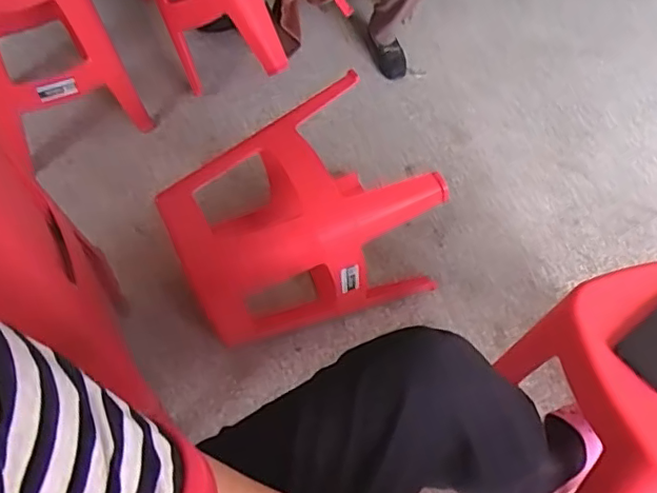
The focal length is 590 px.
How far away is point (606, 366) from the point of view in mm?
725

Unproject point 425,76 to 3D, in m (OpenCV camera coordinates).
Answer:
(0.280, -0.488, 1.688)

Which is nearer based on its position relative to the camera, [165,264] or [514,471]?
[514,471]

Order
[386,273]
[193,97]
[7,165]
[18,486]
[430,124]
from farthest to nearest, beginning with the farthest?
[193,97]
[430,124]
[386,273]
[7,165]
[18,486]

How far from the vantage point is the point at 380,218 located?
1044 mm

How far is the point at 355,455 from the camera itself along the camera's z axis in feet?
1.631

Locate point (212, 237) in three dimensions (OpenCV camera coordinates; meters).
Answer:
(-0.236, -0.018, 1.222)

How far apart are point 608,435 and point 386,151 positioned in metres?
1.031

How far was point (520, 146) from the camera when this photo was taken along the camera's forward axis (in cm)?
156.7

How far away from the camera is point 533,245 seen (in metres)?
1.408

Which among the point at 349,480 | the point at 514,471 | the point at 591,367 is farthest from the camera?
the point at 591,367

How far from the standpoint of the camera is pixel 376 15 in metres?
1.607

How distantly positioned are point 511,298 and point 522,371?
47.8 centimetres

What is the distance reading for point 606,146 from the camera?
1530mm

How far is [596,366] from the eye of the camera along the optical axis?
73.0 cm

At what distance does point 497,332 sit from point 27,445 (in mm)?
1158

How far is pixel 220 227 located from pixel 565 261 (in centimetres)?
79.7

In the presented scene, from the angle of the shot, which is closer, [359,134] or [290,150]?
[290,150]

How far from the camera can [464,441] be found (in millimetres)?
569

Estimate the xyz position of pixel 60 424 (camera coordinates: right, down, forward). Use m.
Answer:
(-0.104, 0.069, 0.237)

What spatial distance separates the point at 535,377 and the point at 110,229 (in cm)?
102.2

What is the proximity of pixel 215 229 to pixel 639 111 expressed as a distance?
1164mm
